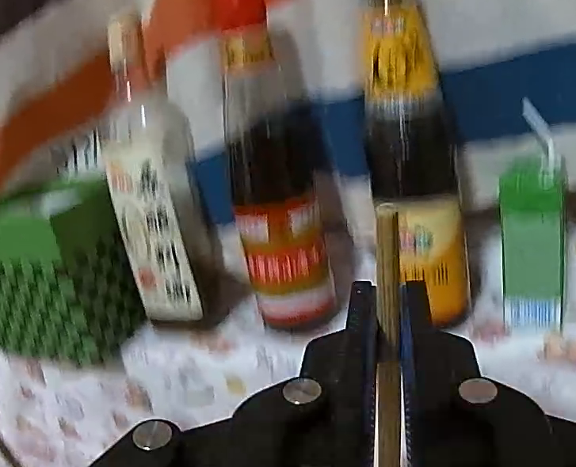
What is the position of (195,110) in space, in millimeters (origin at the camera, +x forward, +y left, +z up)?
(360, 73, 92)

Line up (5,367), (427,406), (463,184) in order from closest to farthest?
1. (427,406)
2. (463,184)
3. (5,367)

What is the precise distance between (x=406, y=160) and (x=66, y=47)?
1.066 ft

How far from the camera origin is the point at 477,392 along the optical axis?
0.244 feet

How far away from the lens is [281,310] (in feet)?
1.18

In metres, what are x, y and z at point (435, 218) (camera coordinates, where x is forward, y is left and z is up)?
(0.292, -0.091, 0.009)

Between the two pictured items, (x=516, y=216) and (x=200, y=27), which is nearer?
(x=516, y=216)

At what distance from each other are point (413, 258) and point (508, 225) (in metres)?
0.06

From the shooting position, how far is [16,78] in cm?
38.7

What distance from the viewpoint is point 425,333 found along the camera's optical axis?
0.318 feet

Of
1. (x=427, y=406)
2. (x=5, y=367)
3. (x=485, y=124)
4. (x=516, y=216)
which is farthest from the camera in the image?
(x=5, y=367)

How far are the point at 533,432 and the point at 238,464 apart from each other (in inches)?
1.72

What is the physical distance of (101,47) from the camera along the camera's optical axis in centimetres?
41.0

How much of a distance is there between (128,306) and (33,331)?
93 mm

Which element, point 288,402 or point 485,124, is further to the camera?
point 485,124

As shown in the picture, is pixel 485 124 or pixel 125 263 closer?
pixel 485 124

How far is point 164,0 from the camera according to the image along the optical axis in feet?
1.11

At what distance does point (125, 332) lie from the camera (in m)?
0.40

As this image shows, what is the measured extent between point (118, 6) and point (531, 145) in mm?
376

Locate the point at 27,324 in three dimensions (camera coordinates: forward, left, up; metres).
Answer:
(0.382, 0.233, -0.086)

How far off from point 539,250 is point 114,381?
1.178ft

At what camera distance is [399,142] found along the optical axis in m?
0.28

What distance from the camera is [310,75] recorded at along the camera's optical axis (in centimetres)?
34.0
